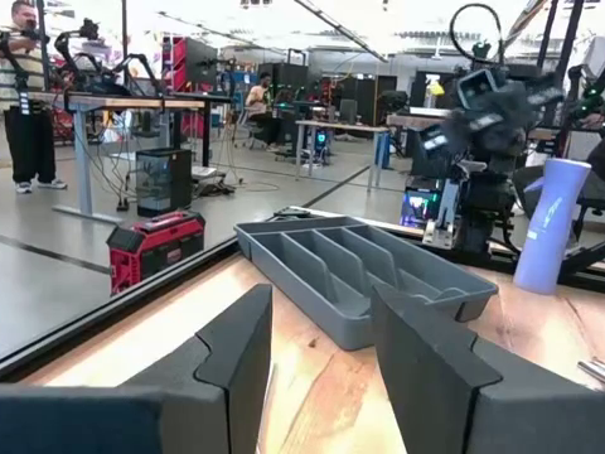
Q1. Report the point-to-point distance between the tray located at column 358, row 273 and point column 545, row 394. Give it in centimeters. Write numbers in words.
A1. Fifty-three centimetres.

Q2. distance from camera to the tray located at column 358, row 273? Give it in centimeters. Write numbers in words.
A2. Fifty-eight centimetres.

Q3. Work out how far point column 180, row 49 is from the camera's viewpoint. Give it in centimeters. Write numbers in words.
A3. Three hundred sixty-four centimetres.

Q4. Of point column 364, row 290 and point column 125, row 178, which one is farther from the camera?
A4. Point column 125, row 178.

